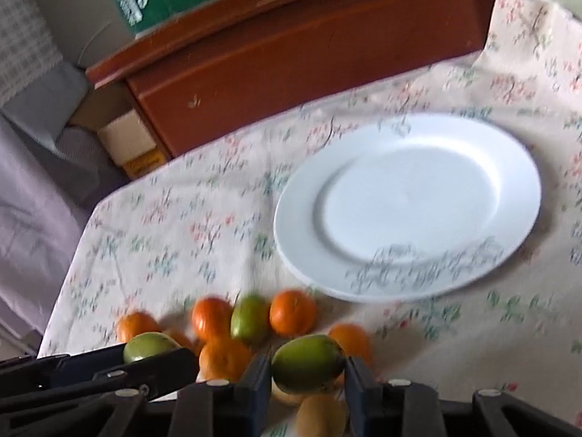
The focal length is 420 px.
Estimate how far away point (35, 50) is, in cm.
50.8
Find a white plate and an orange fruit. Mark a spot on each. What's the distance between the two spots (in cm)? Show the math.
White plate: pixel (411, 207), depth ≈ 29.8 cm
Orange fruit: pixel (294, 310), depth ≈ 25.1 cm
Gap across the image ≈ 11.1 cm
Depth gap = 29.8 - 25.1 = 4.7 cm
Total distance = sqrt(gap across the image^2 + depth gap^2) = sqrt(11.1^2 + 4.7^2) = 12.1 cm
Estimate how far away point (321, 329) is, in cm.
25.7
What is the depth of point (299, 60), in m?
0.405
